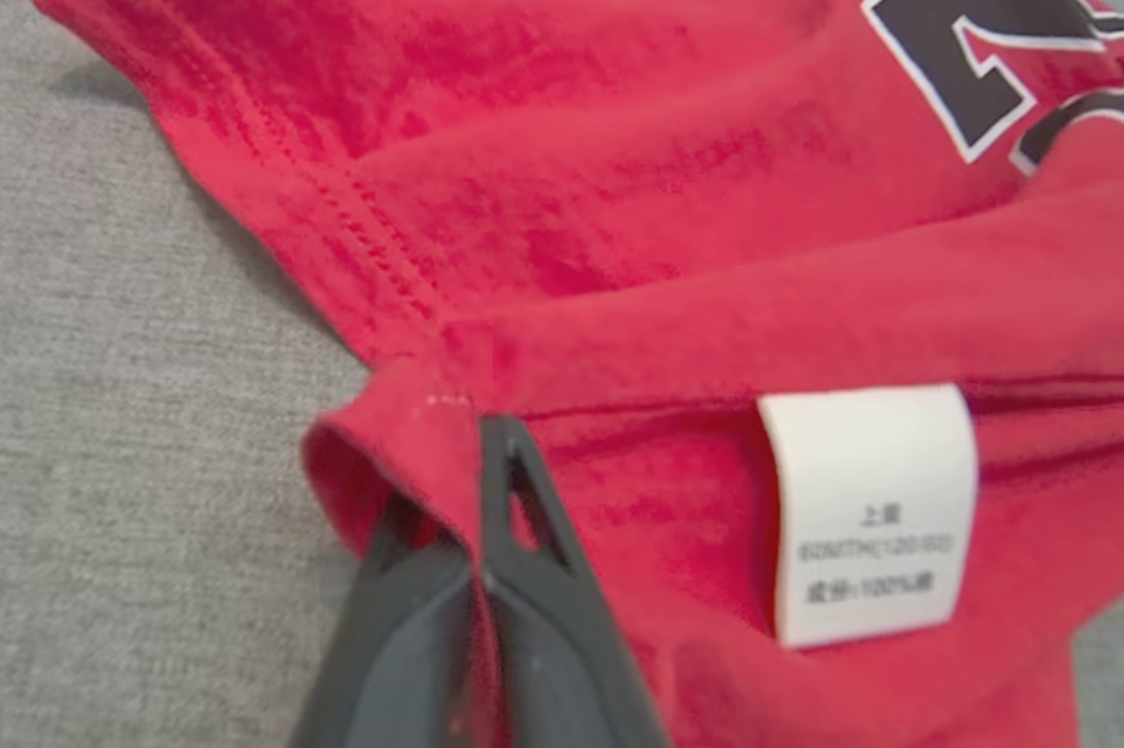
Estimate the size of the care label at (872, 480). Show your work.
Actual span: about 3.2 cm
Edge pixels: (865, 390), (884, 634)
Span in pixels = sqrt((884 - 865)^2 + (634 - 390)^2) = 245 px
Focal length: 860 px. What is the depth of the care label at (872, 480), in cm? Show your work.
Depth = focal length * actual span / span in pixels = 860 * 3.2 / 245 = 11.2 cm
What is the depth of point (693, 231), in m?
0.149
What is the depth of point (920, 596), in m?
0.110
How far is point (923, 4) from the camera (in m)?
0.194
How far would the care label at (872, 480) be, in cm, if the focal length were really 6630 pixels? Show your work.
Depth = focal length * actual span / span in pixels = 6630 * 3.2 / 245 = 86.6 cm
